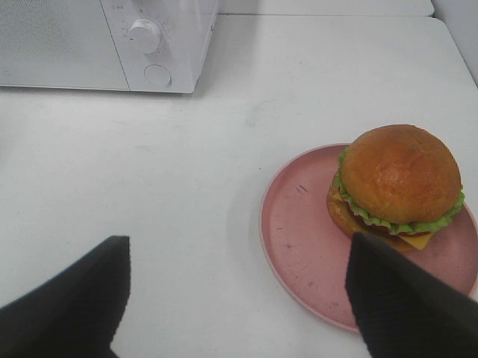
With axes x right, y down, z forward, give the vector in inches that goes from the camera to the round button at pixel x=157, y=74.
(-4.3, -4.8, 19.6)
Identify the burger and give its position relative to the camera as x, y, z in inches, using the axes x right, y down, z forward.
(5.2, 0.9, 12.5)
